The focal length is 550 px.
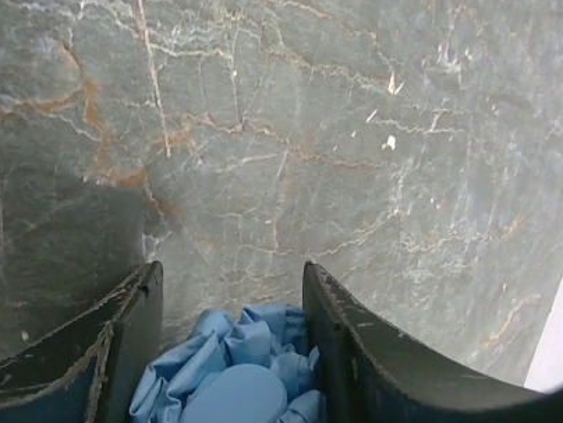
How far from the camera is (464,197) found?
1.067 feet

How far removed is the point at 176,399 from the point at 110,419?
0.041 feet

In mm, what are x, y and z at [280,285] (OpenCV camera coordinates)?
(-1, 27, 200)

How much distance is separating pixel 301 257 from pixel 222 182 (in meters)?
0.057

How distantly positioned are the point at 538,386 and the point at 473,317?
0.316 metres

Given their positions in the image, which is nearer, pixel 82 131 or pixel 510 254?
pixel 82 131

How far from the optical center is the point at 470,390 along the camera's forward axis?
7.2 cm

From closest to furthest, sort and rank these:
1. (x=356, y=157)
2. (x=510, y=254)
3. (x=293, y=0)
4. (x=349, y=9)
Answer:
(x=293, y=0)
(x=349, y=9)
(x=356, y=157)
(x=510, y=254)

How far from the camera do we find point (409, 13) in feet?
0.726

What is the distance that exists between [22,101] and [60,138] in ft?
0.039

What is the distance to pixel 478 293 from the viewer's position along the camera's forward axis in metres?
0.400

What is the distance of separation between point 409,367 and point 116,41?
93 mm

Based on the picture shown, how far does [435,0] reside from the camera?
237 mm

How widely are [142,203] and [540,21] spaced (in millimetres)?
306

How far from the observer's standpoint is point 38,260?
4.77 inches

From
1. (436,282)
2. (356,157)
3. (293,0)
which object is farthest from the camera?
(436,282)

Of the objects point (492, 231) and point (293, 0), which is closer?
point (293, 0)

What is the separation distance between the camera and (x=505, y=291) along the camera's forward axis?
0.456 m

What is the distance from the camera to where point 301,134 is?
18.7cm

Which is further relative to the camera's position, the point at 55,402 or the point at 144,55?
the point at 144,55

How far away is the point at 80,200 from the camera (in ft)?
0.413

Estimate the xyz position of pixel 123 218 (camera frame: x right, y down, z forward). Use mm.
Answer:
(-41, 2, 137)

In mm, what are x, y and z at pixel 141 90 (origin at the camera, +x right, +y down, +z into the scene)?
(-34, -30, 131)
